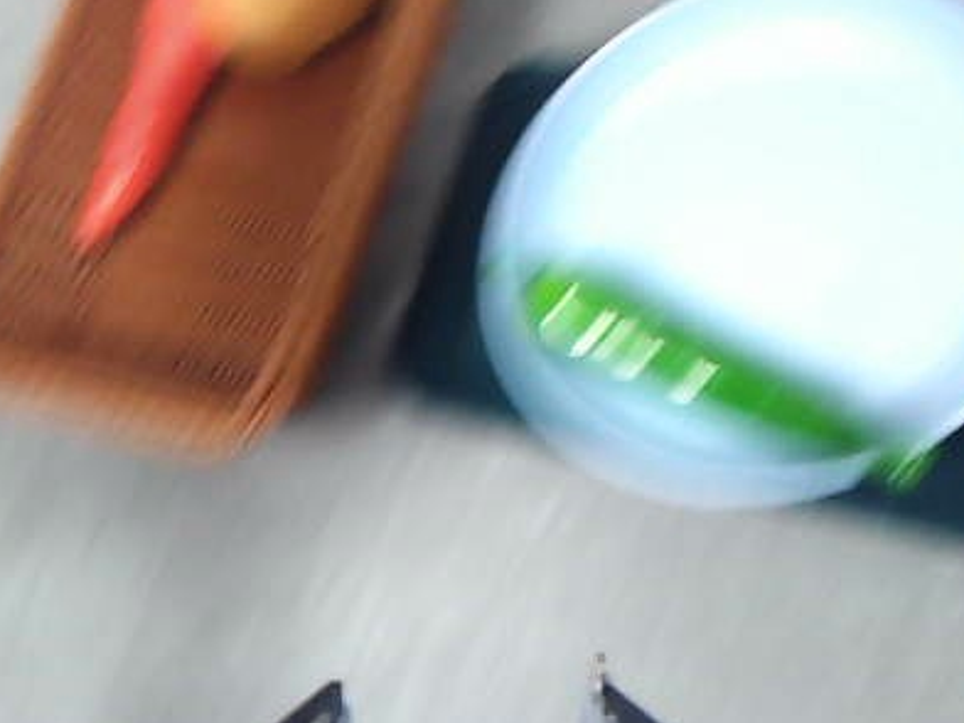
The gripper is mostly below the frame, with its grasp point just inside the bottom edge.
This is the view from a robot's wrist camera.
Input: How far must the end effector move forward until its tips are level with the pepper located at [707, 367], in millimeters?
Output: 253 mm
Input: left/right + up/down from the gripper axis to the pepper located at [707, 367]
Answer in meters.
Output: right: 0.083 m, down: 0.024 m
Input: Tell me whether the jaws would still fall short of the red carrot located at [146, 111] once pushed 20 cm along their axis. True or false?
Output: true
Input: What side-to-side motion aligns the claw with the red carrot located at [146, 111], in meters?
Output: left: 0.142 m
